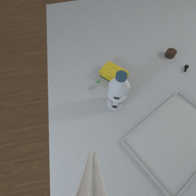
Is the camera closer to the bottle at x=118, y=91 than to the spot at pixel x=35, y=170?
Yes
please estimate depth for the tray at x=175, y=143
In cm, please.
About 42.5cm
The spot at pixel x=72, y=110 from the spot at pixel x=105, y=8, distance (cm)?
About 66.2cm
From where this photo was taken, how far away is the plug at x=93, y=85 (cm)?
About 52.3cm
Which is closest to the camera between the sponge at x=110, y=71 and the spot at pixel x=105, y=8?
The sponge at x=110, y=71
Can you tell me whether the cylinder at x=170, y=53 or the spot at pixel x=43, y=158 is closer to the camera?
The cylinder at x=170, y=53
